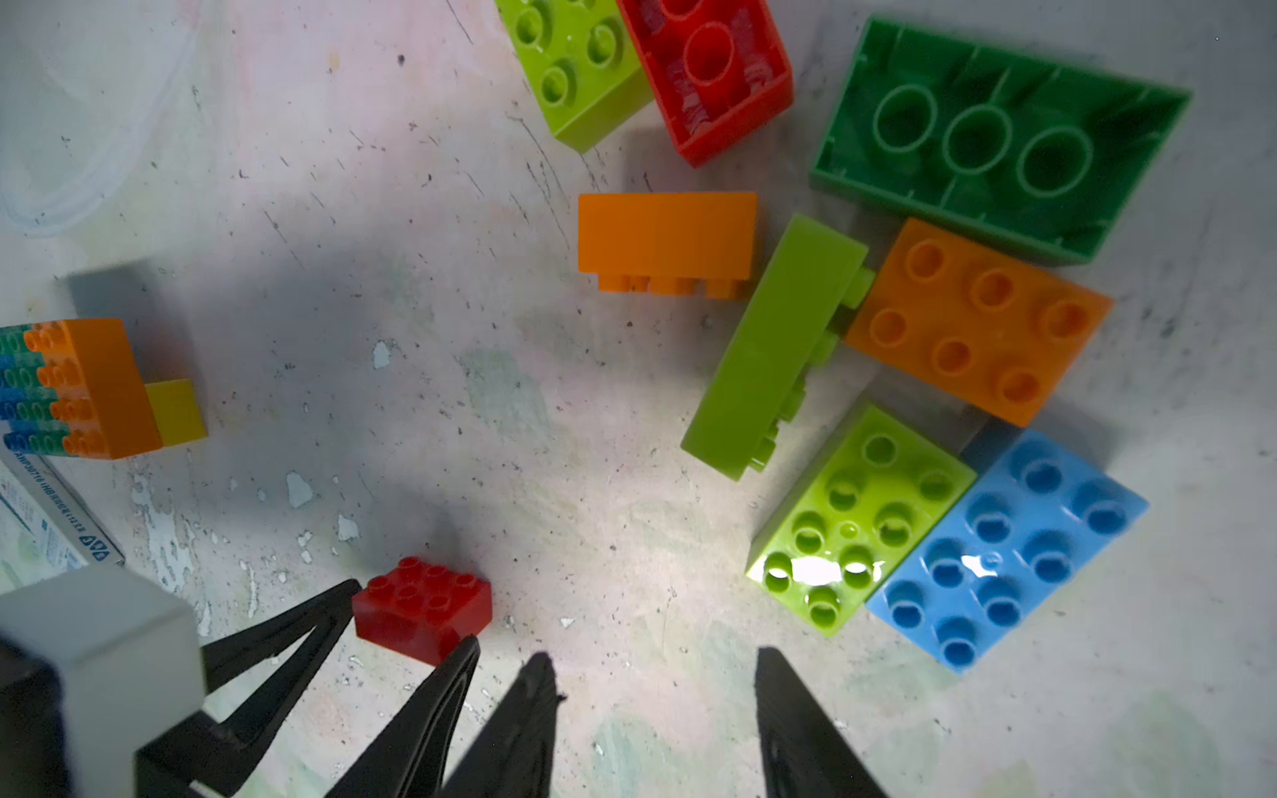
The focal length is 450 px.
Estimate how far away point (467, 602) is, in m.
0.192
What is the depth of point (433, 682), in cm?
14.6
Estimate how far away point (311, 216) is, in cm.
20.3
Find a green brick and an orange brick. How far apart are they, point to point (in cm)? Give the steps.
Green brick: pixel (880, 486), depth ≈ 12.5 cm
Orange brick: pixel (978, 322), depth ≈ 10.8 cm
Gap in the image plane ≈ 4.2 cm
Depth gap = 12.5 - 10.8 = 1.7 cm
Total distance = sqrt(gap in the image plane^2 + depth gap^2) = sqrt(4.2^2 + 1.7^2) = 4.5 cm
